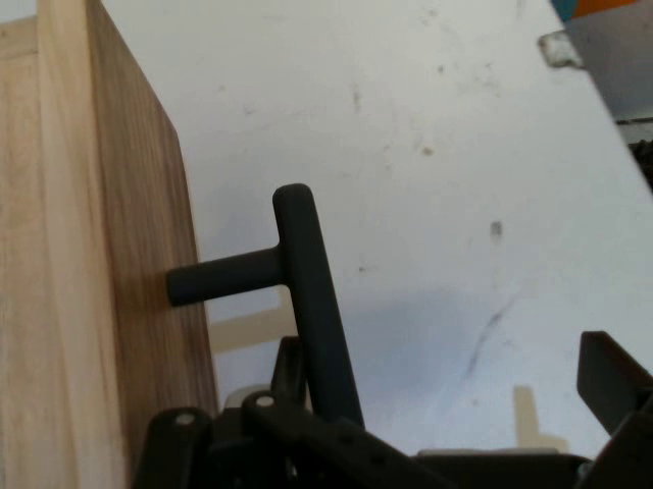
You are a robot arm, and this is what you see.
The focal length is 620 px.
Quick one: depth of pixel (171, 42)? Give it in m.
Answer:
0.336 m
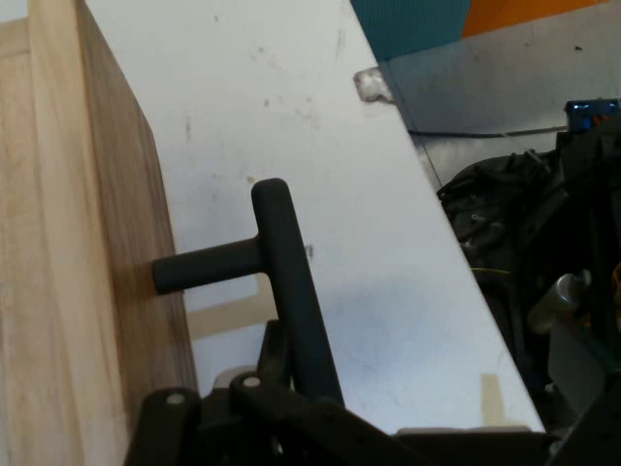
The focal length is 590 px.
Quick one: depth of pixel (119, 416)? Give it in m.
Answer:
0.137 m
